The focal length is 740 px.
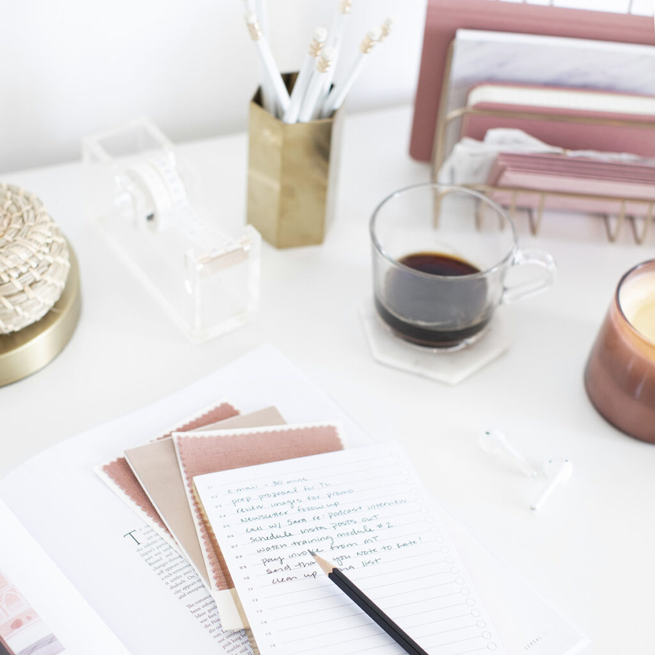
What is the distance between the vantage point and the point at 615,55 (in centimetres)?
73

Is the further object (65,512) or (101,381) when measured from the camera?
(101,381)

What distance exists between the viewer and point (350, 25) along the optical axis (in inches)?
33.4

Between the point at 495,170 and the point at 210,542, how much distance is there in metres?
0.47

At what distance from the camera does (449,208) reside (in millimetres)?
795

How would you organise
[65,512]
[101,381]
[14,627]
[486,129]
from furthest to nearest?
[486,129] > [101,381] > [65,512] > [14,627]

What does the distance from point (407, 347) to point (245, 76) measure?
415mm

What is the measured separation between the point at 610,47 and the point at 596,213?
0.57 feet

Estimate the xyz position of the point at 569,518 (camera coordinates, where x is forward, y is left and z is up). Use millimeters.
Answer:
(547, -179, -141)

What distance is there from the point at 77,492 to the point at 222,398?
0.13m

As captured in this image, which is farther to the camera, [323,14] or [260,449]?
[323,14]

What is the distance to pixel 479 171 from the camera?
2.50 feet

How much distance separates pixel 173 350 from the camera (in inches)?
25.3

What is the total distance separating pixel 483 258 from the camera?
0.73 m

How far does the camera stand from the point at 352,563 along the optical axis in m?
0.48

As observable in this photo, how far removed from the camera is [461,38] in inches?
28.6

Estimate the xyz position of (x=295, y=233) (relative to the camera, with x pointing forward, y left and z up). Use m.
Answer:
(0.74, 0.03, 0.09)

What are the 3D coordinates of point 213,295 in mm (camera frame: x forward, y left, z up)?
(678, 105, 29)

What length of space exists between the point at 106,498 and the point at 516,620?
11.3 inches

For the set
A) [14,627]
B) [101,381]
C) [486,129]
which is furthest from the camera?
[486,129]

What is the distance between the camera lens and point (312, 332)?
671 millimetres

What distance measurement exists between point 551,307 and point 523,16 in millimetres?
293

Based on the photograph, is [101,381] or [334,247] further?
[334,247]
